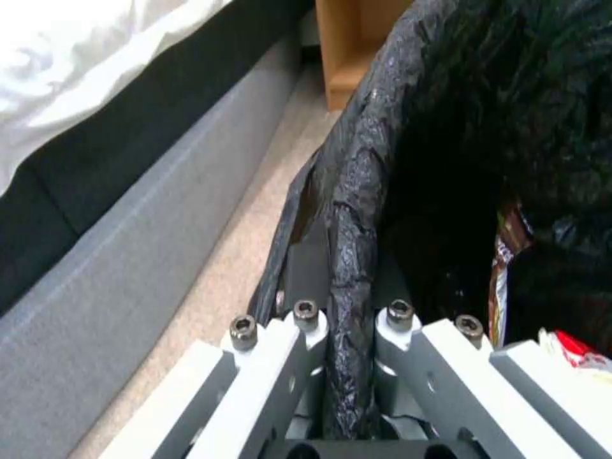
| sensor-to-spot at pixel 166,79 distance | 0.531 m |
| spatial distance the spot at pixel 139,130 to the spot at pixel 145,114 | 0.023 m |
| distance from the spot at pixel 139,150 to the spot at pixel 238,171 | 0.256 m |
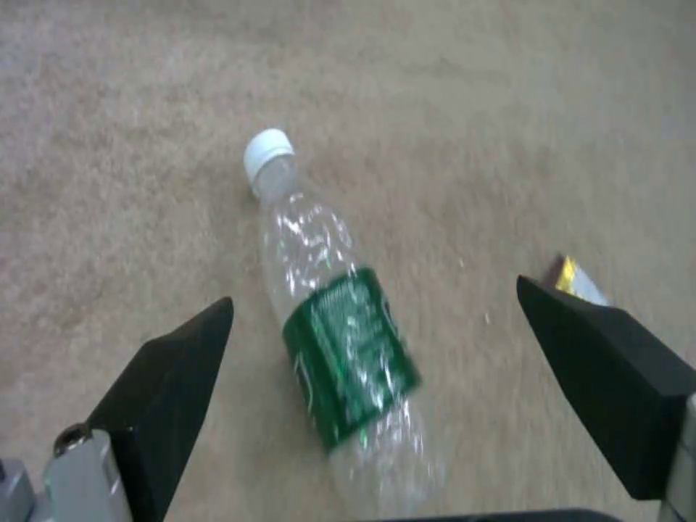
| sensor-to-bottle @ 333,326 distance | 0.172 m |
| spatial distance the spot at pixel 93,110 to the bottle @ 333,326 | 0.189 m |
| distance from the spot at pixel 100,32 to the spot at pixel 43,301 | 0.152 m |
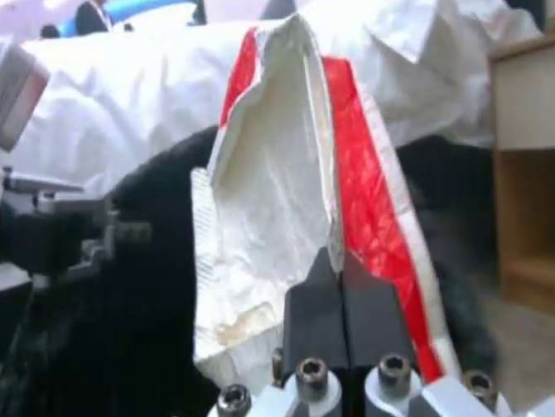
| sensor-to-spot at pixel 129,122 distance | 0.669 m |
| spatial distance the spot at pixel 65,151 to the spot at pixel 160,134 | 0.139 m |
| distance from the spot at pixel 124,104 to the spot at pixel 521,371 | 0.758 m |
